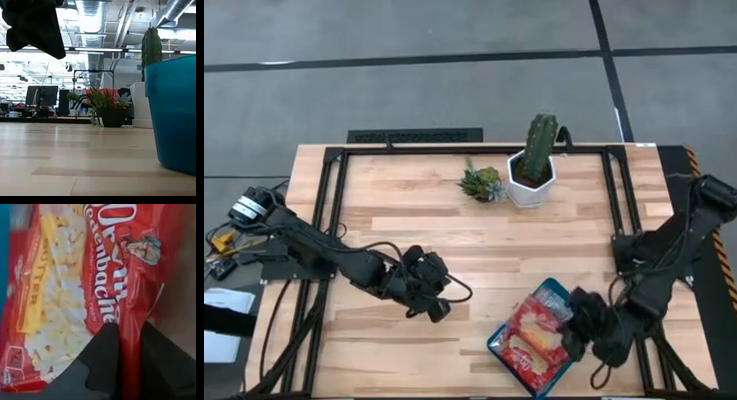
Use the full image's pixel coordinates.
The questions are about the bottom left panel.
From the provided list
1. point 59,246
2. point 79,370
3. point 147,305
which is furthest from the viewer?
point 59,246

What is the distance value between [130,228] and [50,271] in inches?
1.97

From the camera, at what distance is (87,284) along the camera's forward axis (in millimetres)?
119

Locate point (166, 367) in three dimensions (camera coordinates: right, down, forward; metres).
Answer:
(0.017, 0.016, 0.072)

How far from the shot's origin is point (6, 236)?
232 mm

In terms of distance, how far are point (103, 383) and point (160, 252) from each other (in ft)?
0.177

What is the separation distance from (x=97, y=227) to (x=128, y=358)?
0.056 metres

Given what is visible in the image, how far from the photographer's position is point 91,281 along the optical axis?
117mm

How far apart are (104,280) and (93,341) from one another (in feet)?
0.106

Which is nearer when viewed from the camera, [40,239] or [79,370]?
[79,370]

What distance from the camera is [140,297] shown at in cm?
9.6

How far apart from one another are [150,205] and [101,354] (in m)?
0.060

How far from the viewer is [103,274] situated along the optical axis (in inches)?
4.42

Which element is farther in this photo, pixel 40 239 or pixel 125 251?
pixel 40 239

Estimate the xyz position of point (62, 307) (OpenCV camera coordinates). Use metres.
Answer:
(-0.017, 0.002, 0.134)

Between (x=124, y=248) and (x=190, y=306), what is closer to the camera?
(x=124, y=248)

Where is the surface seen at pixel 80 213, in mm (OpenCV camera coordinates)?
(-8, -40, 129)

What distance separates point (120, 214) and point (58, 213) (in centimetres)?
4.2

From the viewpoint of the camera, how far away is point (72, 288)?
129 millimetres

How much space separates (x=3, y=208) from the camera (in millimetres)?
225

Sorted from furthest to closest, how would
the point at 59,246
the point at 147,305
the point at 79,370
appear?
the point at 59,246
the point at 147,305
the point at 79,370

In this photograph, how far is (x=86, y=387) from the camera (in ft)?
0.204

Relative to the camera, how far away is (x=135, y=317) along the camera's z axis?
9.4 centimetres
